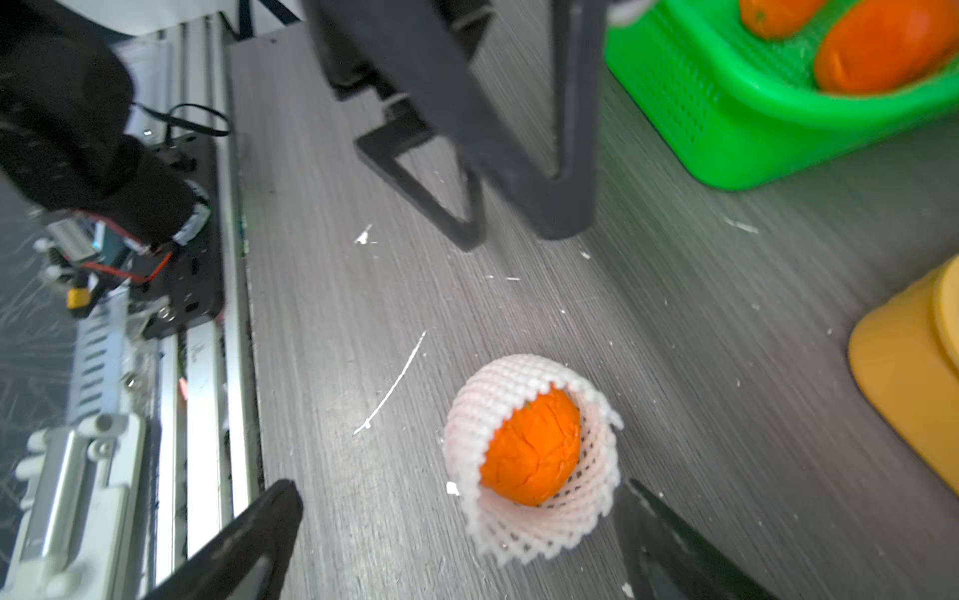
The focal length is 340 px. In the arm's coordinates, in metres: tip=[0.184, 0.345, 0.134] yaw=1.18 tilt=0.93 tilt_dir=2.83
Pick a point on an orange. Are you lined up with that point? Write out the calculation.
Orange: pixel (527, 467)
Where the gripper would land if lowered vertically: (477, 489)
Offset right in the picture ~ 0.023 m
Offset up in the picture ~ 0.008 m
Picture right, in the arm's axes = (cos(yaw), sin(yaw)) = (cos(1.18), sin(1.18)) = (0.381, 0.925)
Picture up, in the arm's axes = (-sin(yaw), cos(yaw)) = (-0.925, 0.381)
Move = offset right * picture right + offset up * picture up = 0.023 * (0.381, 0.925) + 0.008 * (-0.925, 0.381) = (0.001, 0.024) m
Goal = tip + move = (0.184, 0.345) + (0.001, 0.024) = (0.185, 0.369) m
Distance to move = sqrt(0.001**2 + 0.024**2) = 0.024 m
Lined up (within 0.02 m)? 0.024 >= 0.02, so no
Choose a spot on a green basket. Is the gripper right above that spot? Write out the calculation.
Green basket: pixel (727, 94)
Where the gripper would land if lowered vertically: (477, 489)
Offset right in the picture ~ 0.151 m
Offset up in the picture ~ 0.193 m
Picture right, in the arm's axes = (cos(yaw), sin(yaw)) = (cos(1.18), sin(1.18)) = (0.381, 0.925)
Picture up, in the arm's axes = (-sin(yaw), cos(yaw)) = (-0.925, 0.381)
Move = offset right * picture right + offset up * picture up = 0.151 * (0.381, 0.925) + 0.193 * (-0.925, 0.381) = (-0.121, 0.213) m
Goal = tip + move = (0.184, 0.345) + (-0.121, 0.213) = (0.063, 0.558) m
Distance to move = sqrt((-0.121)**2 + 0.213**2) = 0.245 m
Lined up (within 0.02 m)? 0.245 >= 0.02, so no
